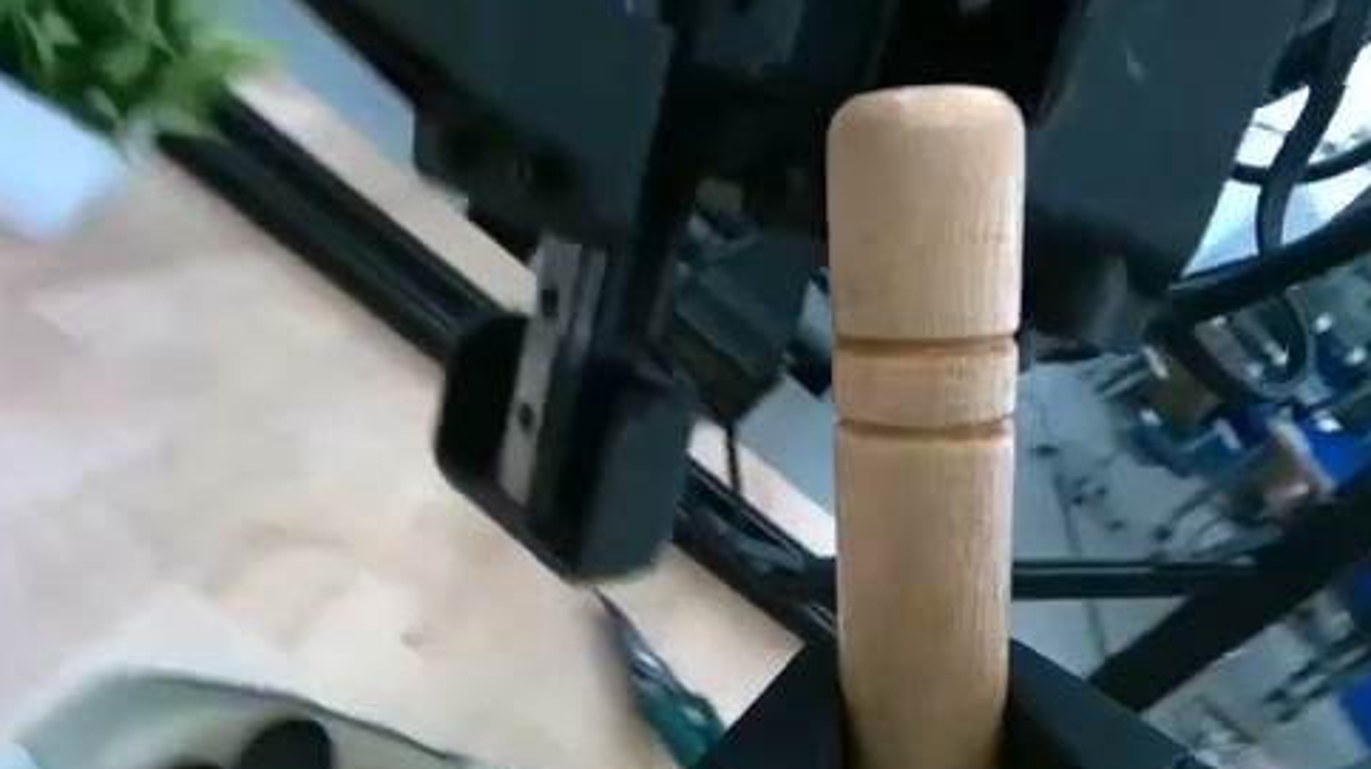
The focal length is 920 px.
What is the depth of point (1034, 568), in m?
0.58
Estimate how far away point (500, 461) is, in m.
0.16
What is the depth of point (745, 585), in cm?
59.8
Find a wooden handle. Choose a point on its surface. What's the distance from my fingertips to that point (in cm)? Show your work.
Where the fingertips would meet: at (901, 675), depth ≈ 11.0 cm
Wooden handle: at (926, 146), depth ≈ 7.3 cm
Forward = object depth − fingertip depth = 7.3 − 11.0 = -3.7 cm
Right of the fingertips ≈ -0.1 cm
Down from the fingertips ≈ -4.8 cm
Distance = √(forward² + right² + down²) = √((-3.7)² + (-0.1)² + (-4.8)²) = 6.1 cm
